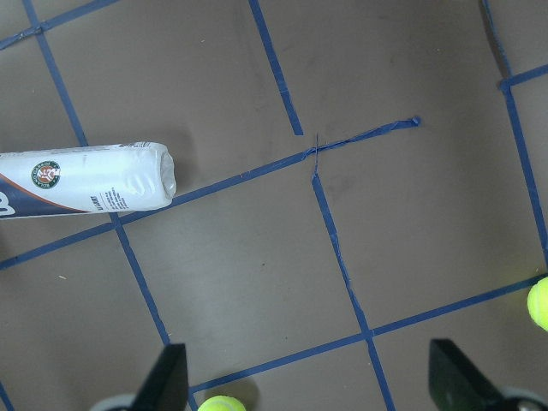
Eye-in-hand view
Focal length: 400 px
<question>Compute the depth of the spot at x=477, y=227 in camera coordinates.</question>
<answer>0.475 m</answer>
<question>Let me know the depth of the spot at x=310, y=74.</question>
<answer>0.450 m</answer>
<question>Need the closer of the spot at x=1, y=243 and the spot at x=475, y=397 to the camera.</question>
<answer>the spot at x=475, y=397</answer>
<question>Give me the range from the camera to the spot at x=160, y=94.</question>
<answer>0.458 m</answer>
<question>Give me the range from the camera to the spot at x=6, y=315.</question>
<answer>0.509 m</answer>
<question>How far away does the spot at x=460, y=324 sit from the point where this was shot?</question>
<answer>0.496 m</answer>
